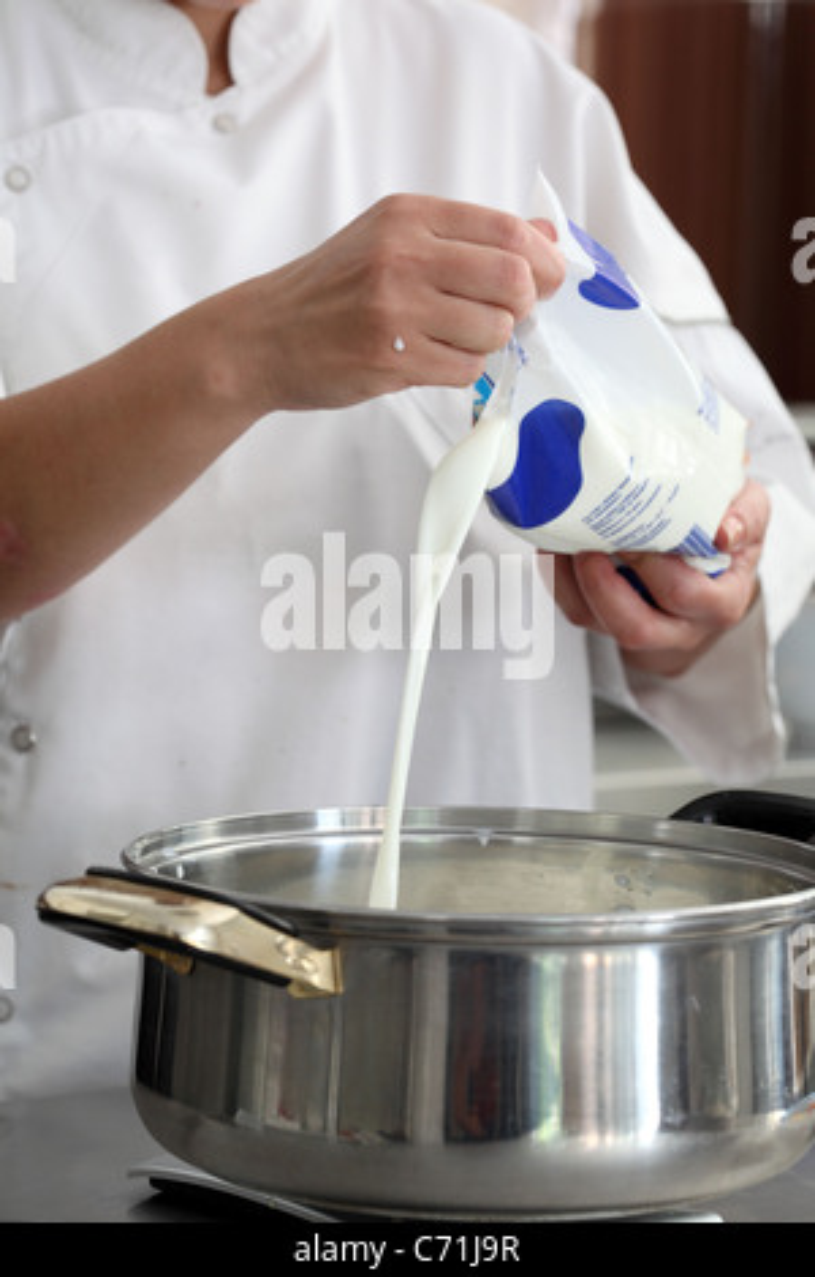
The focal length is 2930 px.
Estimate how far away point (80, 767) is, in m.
1.53
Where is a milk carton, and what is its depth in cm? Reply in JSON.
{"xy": [609, 422], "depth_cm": 136.5}
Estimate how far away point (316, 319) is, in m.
1.32
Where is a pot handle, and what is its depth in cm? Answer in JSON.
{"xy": [188, 930], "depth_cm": 110.3}
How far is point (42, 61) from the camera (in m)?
1.55
